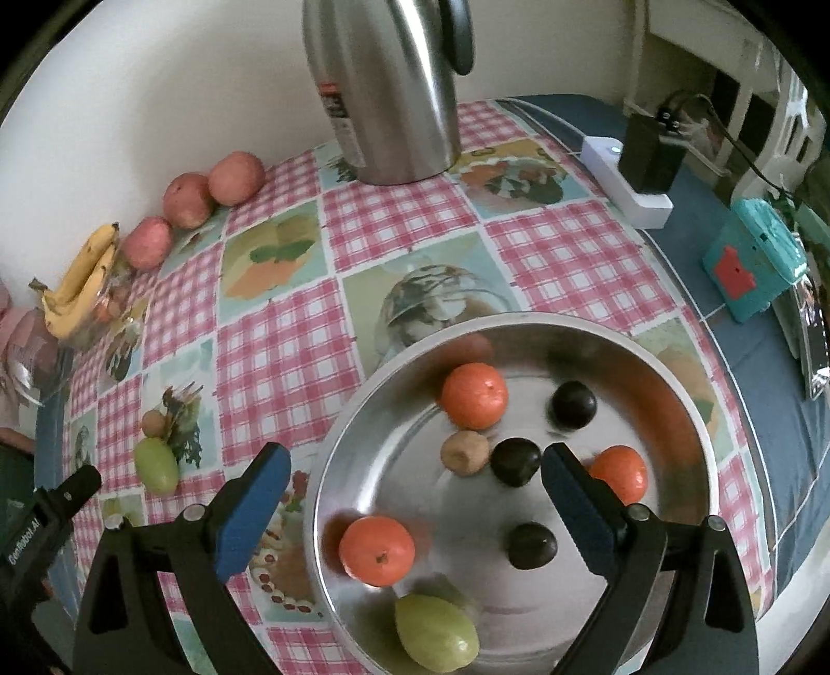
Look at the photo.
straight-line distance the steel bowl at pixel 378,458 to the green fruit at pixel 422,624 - 10 cm.
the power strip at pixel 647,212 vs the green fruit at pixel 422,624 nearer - The green fruit.
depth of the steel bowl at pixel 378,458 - 18 cm.
